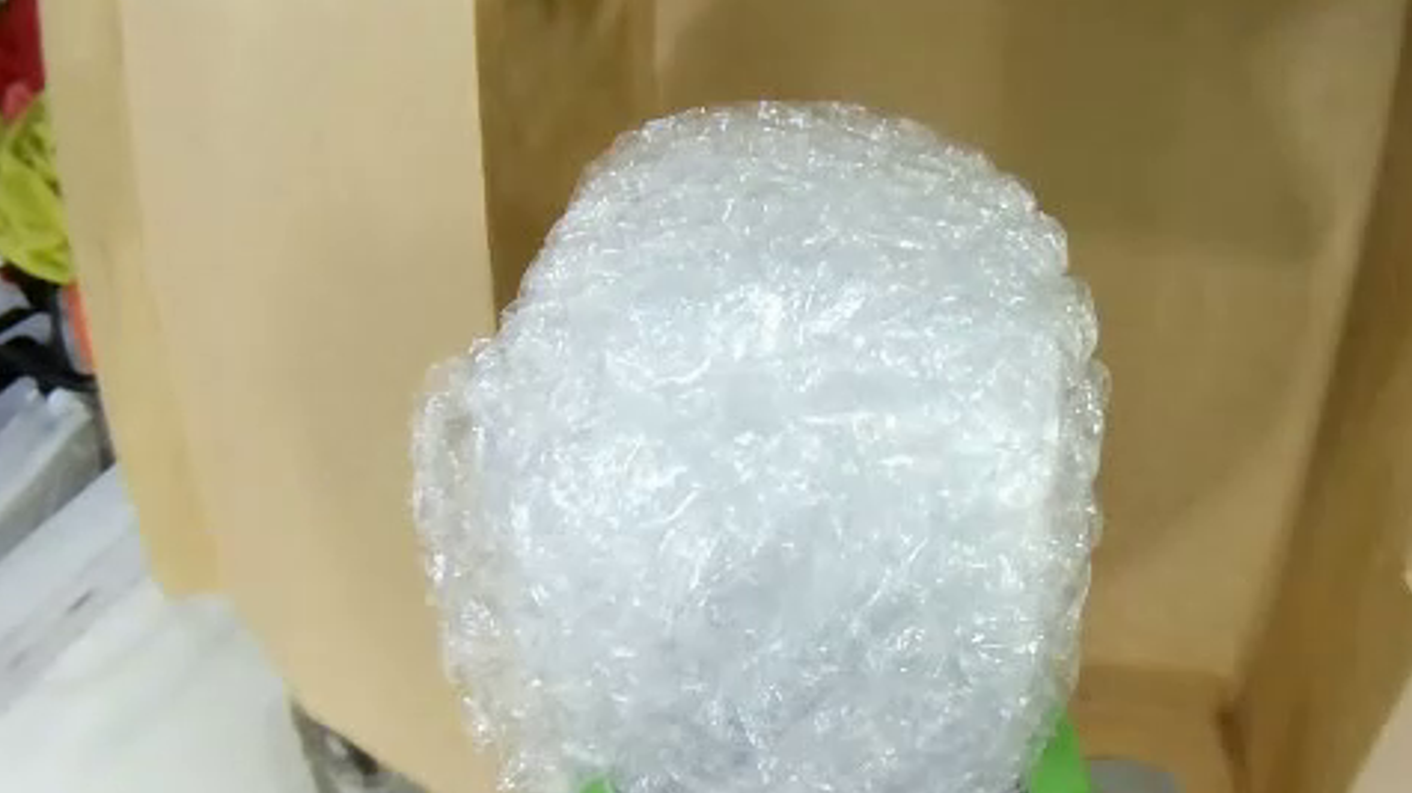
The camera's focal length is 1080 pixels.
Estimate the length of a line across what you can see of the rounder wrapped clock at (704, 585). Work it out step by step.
Physical size ≈ 8.0 cm
Edges: (426, 567), (1081, 611)
Size in pixels = sqrt((1081 - 426)^2 + (611 - 567)^2) = 656 px
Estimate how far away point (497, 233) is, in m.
0.192
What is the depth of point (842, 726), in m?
0.117
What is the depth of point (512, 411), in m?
0.117
